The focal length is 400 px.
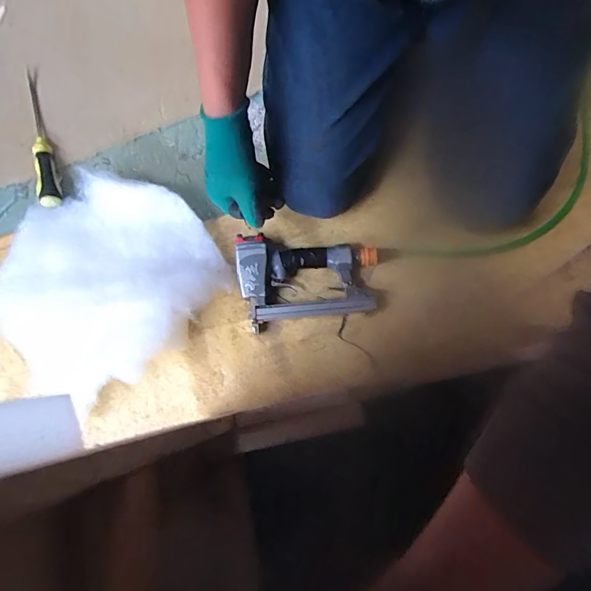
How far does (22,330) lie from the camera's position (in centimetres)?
58.8

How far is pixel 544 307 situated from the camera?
0.56 m

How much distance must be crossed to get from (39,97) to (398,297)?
26.09 inches

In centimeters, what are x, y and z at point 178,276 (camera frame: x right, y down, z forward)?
(-17.0, -2.9, 60.2)

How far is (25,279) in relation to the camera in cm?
60.4

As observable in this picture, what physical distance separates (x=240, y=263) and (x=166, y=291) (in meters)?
0.12

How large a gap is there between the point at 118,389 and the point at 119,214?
255mm

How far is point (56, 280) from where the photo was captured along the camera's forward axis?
0.60 metres

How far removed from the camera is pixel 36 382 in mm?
596

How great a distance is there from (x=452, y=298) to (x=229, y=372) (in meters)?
0.34

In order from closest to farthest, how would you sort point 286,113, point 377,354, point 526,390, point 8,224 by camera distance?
point 526,390 < point 286,113 < point 377,354 < point 8,224

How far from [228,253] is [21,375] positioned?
1.134 feet

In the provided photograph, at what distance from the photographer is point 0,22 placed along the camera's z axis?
713 millimetres

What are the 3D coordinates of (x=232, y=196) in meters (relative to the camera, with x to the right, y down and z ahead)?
(-0.077, -0.123, 0.495)

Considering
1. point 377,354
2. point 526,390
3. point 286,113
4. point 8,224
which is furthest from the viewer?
point 8,224

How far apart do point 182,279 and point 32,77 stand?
43.7 centimetres

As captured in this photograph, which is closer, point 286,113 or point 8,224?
point 286,113

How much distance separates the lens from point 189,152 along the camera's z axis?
0.67 m

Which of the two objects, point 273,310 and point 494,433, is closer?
point 494,433

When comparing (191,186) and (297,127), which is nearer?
(297,127)

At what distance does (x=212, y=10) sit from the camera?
0.37 metres

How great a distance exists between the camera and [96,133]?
66.8 cm

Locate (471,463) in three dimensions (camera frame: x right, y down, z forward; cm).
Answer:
(11.1, 10.6, 25.1)
